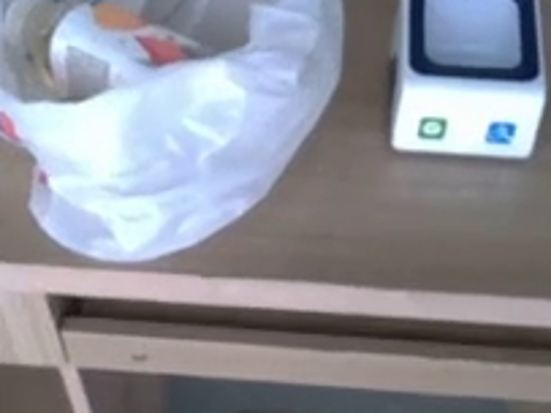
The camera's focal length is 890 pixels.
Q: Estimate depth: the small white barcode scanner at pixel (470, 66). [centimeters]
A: 61.0 centimeters
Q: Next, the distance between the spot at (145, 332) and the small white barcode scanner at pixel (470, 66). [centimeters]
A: 28.3 centimeters
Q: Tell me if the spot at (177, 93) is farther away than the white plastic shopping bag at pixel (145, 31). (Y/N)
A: N
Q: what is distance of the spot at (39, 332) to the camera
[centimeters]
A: 64.2 centimeters
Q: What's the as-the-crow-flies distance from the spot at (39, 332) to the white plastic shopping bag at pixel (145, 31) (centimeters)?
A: 22.2 centimeters
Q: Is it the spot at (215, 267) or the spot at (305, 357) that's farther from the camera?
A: The spot at (305, 357)
